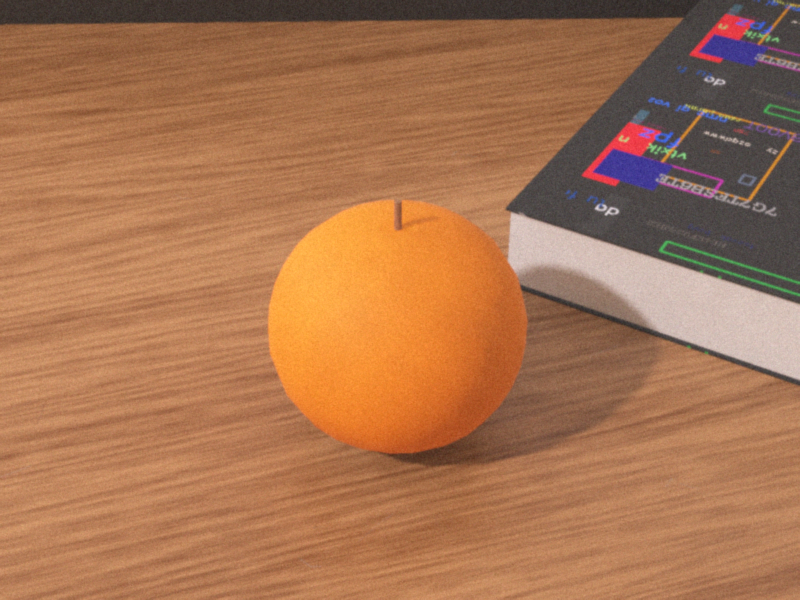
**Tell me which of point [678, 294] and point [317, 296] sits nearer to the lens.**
Point [317, 296].

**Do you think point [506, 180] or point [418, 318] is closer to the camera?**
Point [418, 318].

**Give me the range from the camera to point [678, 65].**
About 60.1cm.

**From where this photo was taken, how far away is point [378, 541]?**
About 43.2cm.

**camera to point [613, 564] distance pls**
About 42.5cm.

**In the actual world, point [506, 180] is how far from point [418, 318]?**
About 19.2cm.

